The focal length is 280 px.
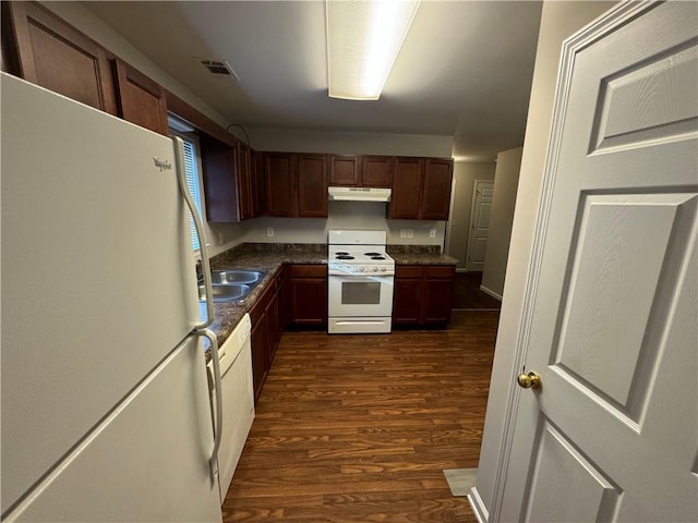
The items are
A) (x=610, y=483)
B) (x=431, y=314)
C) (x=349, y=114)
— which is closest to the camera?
(x=610, y=483)

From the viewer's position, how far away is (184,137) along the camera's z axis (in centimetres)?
233

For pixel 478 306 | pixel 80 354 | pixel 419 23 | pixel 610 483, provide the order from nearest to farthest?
pixel 80 354
pixel 610 483
pixel 419 23
pixel 478 306

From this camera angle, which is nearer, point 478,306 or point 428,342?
point 428,342

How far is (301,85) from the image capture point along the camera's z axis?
215 cm

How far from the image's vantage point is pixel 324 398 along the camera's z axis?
2.29 meters

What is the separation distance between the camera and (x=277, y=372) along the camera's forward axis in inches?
103

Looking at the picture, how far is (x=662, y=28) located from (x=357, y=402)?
2.40 m

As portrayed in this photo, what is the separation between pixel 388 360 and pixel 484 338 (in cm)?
134

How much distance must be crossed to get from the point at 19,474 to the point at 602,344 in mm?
1202

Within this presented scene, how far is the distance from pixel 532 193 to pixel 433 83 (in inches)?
57.8

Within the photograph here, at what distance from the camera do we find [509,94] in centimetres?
222

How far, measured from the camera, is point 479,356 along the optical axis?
2.98 meters

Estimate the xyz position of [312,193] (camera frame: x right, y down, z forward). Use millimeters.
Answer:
(-451, -841, 3447)

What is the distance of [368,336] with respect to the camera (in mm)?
3387

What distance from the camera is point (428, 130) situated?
341 centimetres

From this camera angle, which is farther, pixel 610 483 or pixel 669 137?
pixel 610 483

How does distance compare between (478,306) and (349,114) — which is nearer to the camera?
(349,114)

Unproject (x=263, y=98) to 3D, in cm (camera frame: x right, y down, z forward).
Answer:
(-75, -143, 245)

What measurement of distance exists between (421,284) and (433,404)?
1457 millimetres

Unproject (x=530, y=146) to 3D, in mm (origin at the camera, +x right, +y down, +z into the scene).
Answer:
(705, -447, 1085)

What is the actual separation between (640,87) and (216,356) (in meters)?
1.43

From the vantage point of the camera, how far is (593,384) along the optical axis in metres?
0.77
